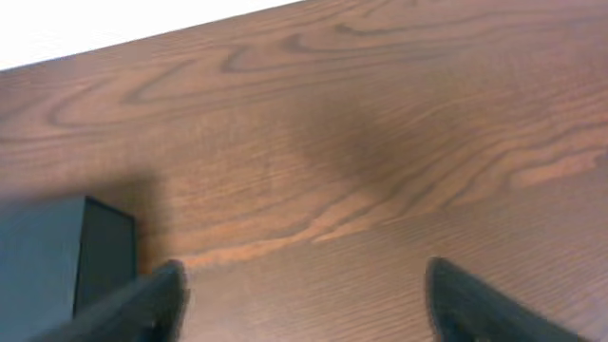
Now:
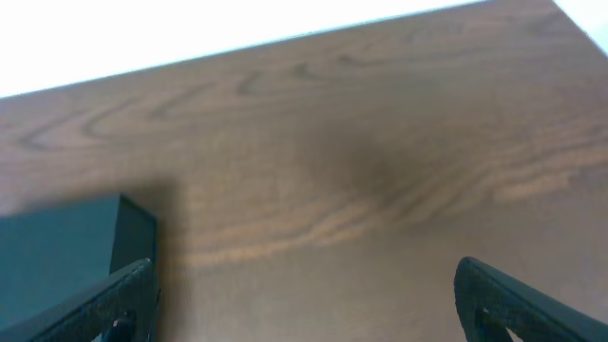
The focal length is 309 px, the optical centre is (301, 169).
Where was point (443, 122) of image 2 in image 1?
[453, 98]
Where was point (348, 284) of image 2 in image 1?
[351, 285]
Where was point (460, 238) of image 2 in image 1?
[475, 230]
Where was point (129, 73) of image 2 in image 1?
[97, 51]
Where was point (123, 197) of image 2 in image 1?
[89, 199]
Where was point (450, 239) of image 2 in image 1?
[464, 231]
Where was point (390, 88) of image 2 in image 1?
[394, 61]
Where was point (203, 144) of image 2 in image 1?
[184, 131]
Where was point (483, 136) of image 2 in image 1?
[498, 113]
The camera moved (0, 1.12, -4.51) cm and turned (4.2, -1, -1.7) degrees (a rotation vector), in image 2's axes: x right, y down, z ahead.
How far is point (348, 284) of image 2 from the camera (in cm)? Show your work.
Same point in image 1: (351, 285)
Lens distortion: small
Corrected for the turn = (351, 285) rotated by (-4.2, 1, 1.7) degrees = (354, 314)
Parallax in y = 314 - 284 = 30 px
Pixels from centre = 314 - 169 = 145 px
Depth = (focal length × move down - pixels from centre × move ahead) / parallax = (309 × 1.12 - 145 × (-4.51)) / 30 = (346.08 - (-653.95)) / 30 = 1000.03 / 30 = 33.3 cm
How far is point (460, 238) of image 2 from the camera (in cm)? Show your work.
Same point in image 1: (475, 230)
Lens distortion: small
Corrected for the turn = (475, 230) rotated by (-4.2, 1, 1.7) degrees = (483, 260)
Parallax in x = 483 - 460 = 23 px
Pixels from centre = 483 - 301 = 182 px
Depth = (focal length × move right - pixels from centre × move ahead) / parallax = (309 × 0 - 182 × (-4.51)) / 23 = (0 - (-820.82)) / 23 = 820.82 / 23 = 35.7 cm
